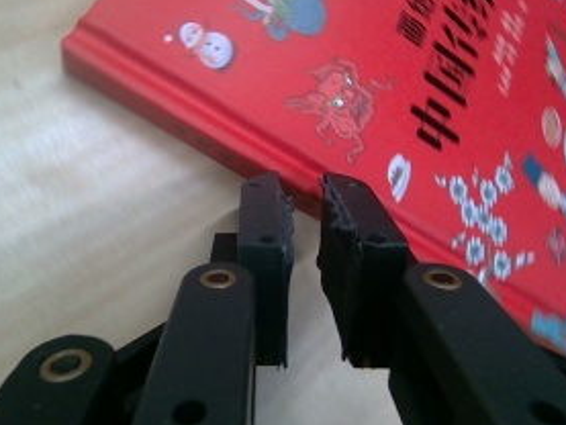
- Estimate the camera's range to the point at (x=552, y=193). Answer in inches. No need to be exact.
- Approximately 6in.
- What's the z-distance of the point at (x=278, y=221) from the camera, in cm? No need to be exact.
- Approximately 8cm.
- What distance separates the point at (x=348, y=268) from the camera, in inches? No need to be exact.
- Approximately 3in.
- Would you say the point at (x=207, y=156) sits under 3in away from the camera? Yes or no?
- No.
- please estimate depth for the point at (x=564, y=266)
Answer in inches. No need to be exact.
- Approximately 5in.
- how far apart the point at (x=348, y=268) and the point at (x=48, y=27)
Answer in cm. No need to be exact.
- Approximately 9cm.
